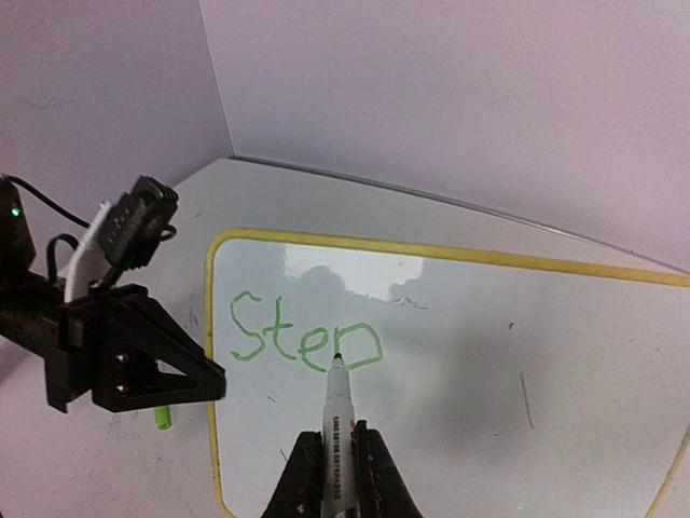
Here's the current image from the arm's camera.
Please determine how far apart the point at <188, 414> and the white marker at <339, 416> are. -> Approximately 0.297 meters
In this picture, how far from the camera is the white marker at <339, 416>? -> Approximately 0.092 meters
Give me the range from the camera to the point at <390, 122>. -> Approximately 0.578 meters
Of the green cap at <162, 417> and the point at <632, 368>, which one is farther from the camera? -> The green cap at <162, 417>
